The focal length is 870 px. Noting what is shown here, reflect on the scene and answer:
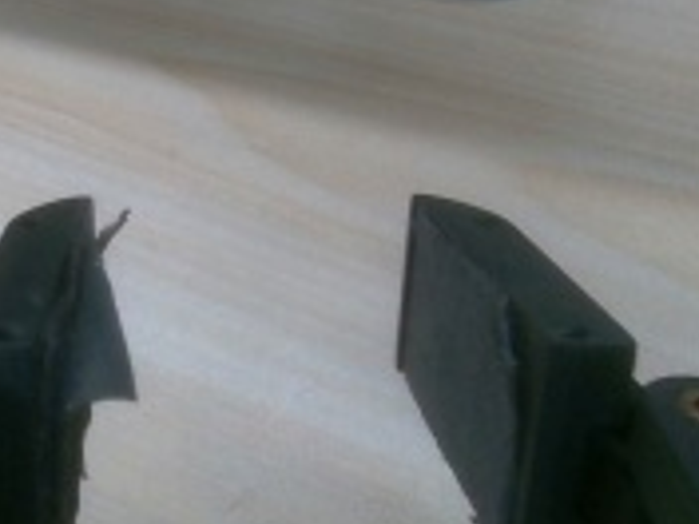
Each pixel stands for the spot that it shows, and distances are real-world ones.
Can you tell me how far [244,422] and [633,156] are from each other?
0.09 metres

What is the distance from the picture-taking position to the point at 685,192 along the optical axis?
0.591 feet

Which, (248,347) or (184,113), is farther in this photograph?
(184,113)

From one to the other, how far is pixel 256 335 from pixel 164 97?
63mm

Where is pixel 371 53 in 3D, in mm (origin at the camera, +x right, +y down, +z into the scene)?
(4, -47, 199)

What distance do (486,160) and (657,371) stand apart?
51mm

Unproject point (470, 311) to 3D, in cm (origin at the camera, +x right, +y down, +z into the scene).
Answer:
(1.1, 0.5, 8.8)

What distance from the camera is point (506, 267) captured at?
0.09m

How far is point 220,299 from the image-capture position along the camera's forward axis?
0.565 ft

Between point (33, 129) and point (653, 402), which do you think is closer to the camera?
point (653, 402)

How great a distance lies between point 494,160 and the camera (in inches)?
7.27

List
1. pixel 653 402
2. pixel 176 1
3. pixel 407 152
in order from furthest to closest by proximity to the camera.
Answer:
pixel 176 1 → pixel 407 152 → pixel 653 402

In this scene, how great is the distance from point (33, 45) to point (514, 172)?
118 millimetres

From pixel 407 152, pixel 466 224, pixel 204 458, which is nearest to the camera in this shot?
pixel 466 224

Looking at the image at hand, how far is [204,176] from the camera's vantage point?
18.5 centimetres

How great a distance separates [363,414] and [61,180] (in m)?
0.08

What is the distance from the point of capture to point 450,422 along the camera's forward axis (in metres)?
0.09

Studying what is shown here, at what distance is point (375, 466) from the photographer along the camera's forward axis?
15.7 cm

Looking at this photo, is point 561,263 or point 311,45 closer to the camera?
point 561,263

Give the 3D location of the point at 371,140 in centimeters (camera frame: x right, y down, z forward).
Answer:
(0.4, -2.6, 18.8)

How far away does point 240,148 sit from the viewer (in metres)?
0.19

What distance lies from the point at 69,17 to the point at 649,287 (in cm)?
14.5

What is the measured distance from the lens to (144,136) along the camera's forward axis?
0.624 feet
